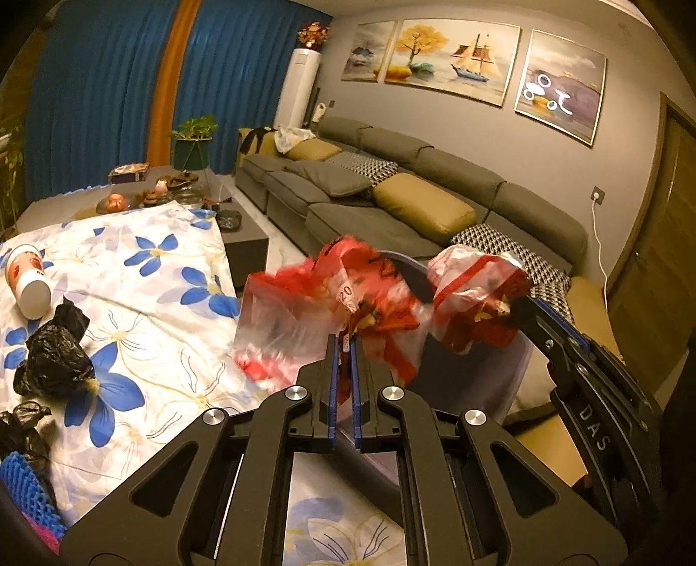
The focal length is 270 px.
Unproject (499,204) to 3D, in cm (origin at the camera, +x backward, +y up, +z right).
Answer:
(-138.4, 44.6, 94.7)

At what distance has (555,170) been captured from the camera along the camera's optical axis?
119.3 centimetres

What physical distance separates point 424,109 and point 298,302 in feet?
7.556

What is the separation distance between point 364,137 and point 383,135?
0.639ft

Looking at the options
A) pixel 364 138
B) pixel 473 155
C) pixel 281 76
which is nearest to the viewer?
pixel 473 155

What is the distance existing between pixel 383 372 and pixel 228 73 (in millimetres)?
3380

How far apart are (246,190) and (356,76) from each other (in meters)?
1.708

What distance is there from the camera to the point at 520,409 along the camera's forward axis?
34.7 centimetres

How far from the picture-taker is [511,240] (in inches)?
47.37

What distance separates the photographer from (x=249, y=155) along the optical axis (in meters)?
2.213

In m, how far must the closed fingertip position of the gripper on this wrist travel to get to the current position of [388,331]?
0.024

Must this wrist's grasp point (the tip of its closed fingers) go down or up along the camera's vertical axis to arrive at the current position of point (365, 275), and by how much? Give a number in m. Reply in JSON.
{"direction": "up", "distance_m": 0.036}

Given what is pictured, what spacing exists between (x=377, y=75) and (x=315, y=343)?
110.85 inches

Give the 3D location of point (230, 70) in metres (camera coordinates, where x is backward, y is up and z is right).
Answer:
(-2.117, 2.345, -1.297)

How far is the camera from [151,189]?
3.326 feet

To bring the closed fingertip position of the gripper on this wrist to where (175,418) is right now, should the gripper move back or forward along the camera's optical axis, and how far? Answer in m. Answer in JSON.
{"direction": "forward", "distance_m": 0.025}

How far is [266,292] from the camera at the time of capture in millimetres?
139

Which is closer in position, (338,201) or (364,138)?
(338,201)

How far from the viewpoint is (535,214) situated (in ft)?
4.027

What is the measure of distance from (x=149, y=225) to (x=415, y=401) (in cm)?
47.2

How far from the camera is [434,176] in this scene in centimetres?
168.4

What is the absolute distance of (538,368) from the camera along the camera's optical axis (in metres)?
0.368

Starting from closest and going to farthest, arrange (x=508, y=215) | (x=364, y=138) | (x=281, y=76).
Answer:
(x=508, y=215)
(x=364, y=138)
(x=281, y=76)

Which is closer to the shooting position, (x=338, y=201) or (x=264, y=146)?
(x=338, y=201)

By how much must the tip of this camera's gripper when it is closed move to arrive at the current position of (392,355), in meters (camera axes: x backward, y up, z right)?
(-0.009, -0.008, 0.026)

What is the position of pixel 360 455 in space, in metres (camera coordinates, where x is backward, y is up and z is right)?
(-0.129, -0.103, 0.009)

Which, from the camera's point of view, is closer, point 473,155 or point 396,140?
point 473,155
